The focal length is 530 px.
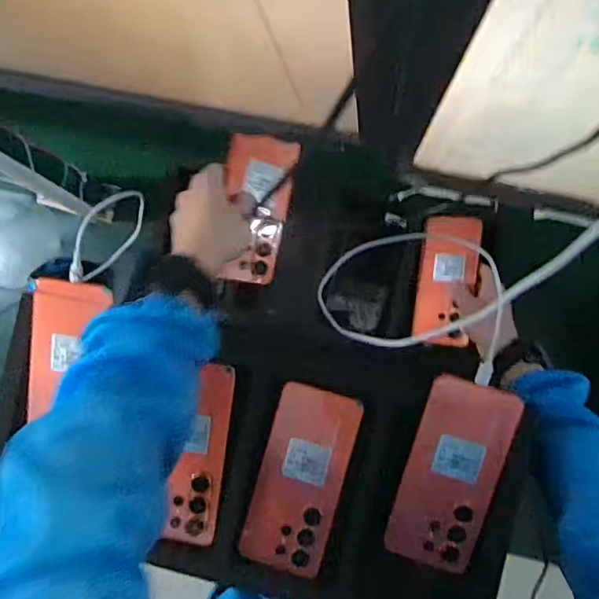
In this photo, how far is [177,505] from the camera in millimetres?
493

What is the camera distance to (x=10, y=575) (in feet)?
0.922

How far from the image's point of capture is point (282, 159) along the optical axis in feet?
1.764

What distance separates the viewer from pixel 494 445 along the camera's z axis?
0.449m

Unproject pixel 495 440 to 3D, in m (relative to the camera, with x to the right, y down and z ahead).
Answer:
(0.166, 0.119, 0.449)

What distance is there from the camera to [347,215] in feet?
2.406

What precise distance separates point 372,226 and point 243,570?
0.453 meters

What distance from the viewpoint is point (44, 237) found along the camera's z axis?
0.818m

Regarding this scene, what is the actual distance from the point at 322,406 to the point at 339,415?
1.8 centimetres

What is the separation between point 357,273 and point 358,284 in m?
0.015

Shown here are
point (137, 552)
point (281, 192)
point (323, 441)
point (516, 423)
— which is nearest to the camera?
point (137, 552)

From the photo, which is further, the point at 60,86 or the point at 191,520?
the point at 191,520

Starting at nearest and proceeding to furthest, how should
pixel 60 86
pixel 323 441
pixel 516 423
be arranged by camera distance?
1. pixel 60 86
2. pixel 516 423
3. pixel 323 441

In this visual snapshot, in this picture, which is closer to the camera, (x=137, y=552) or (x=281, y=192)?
(x=137, y=552)

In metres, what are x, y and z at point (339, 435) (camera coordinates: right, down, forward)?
(0.037, 0.125, 0.487)

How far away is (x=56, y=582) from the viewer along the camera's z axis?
28.5 centimetres

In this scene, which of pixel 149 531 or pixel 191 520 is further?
pixel 191 520

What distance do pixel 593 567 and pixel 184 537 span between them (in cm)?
33.9

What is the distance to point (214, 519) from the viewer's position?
0.492 meters

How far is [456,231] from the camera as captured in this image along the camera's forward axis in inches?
27.45

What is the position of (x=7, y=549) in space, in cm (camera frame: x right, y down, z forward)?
(-16.1, 13.8, 29.2)

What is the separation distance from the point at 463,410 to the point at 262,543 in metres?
0.219

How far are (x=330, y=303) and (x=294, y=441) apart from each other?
10.68 inches
